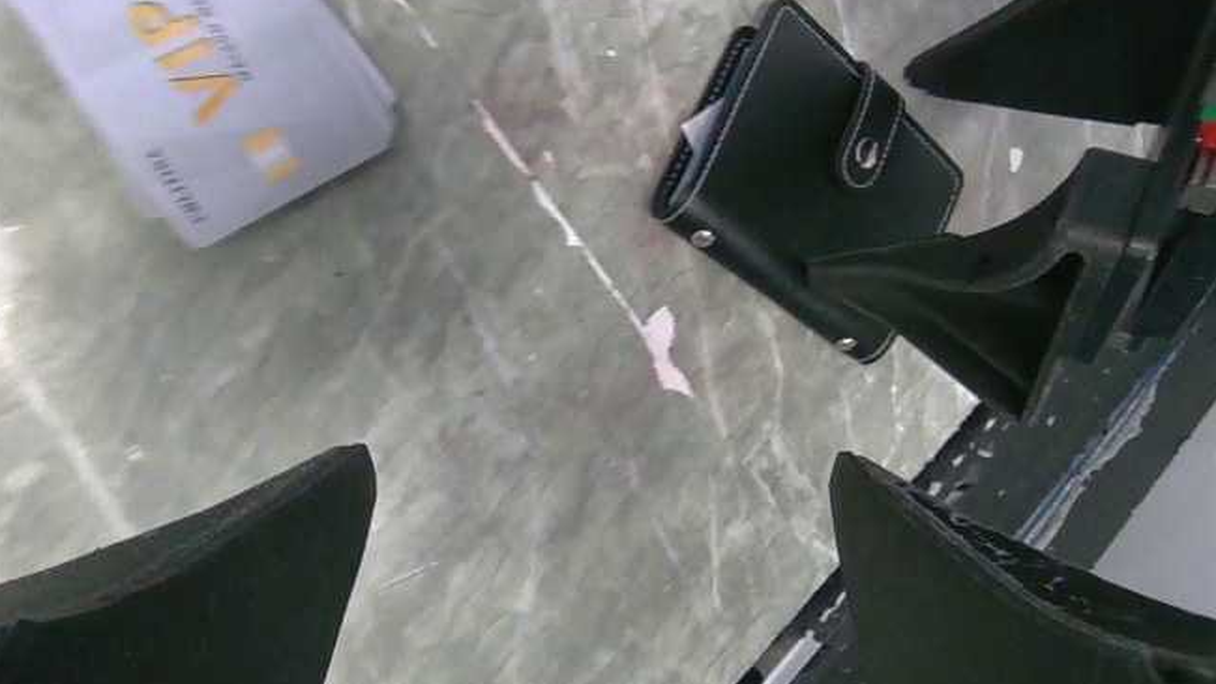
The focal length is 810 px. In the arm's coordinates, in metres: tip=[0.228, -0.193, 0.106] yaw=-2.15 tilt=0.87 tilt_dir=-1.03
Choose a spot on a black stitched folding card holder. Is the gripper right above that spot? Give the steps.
Black stitched folding card holder: at (806, 178)
Where the gripper would land: (456, 393)
Gap right in the image ≈ 0.110 m
Gap up in the image ≈ 0.065 m
Image right, in the arm's axes = (cos(yaw), sin(yaw)) = (cos(-2.15), sin(-2.15)) = (-0.547, -0.837)
Image up, in the arm's axes = (-sin(yaw), cos(yaw)) = (0.837, -0.547)
Move = gap right × image right + gap up × image up = 0.110 × (-0.547, -0.837) + 0.065 × (0.837, -0.547) = (-0.006, -0.128) m
Goal = tip + move = (0.228, -0.193) + (-0.006, -0.128) = (0.222, -0.321) m
Length of the move = √((-0.006)² + (-0.128)²) = 0.128 m
Lined up (within 0.02 m)? 0.128 ≥ 0.02, so no
